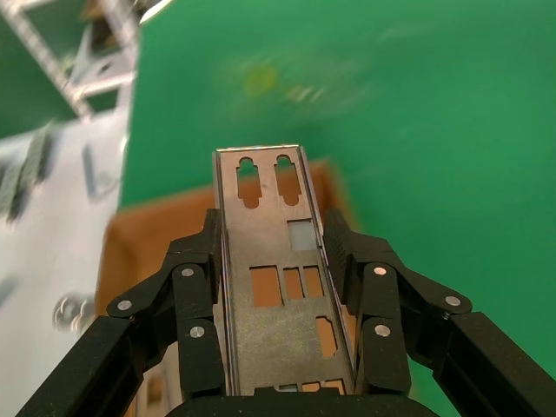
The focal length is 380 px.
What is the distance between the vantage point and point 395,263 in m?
0.13

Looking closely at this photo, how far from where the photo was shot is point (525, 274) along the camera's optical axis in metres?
0.26

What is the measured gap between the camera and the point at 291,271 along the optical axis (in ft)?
0.51

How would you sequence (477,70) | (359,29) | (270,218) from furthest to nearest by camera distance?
(359,29) → (477,70) → (270,218)

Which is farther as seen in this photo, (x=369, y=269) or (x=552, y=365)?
(x=552, y=365)

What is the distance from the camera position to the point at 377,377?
3.31 inches

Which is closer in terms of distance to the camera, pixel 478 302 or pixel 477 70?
pixel 478 302

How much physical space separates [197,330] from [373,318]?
0.05m

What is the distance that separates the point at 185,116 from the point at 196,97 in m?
0.03

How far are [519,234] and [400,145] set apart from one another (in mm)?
111

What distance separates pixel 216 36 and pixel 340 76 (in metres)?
0.17

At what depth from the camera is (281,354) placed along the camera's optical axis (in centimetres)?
13.5

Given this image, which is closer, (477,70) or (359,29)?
(477,70)

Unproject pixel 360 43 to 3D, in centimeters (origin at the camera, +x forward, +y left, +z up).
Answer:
(40.7, -8.6, 17.3)

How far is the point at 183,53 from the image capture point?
453 mm

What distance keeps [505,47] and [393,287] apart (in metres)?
0.36

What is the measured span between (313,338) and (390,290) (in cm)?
4.1

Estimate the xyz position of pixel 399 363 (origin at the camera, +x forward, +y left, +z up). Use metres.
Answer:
(0.088, -0.027, -0.035)

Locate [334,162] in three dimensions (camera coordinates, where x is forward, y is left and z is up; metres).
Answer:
(0.329, -0.047, 0.039)

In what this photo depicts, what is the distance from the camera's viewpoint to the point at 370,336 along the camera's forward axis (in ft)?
0.31

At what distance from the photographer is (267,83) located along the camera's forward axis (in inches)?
15.68

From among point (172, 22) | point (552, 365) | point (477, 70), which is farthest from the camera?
point (172, 22)

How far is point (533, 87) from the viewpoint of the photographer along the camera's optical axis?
0.34 metres
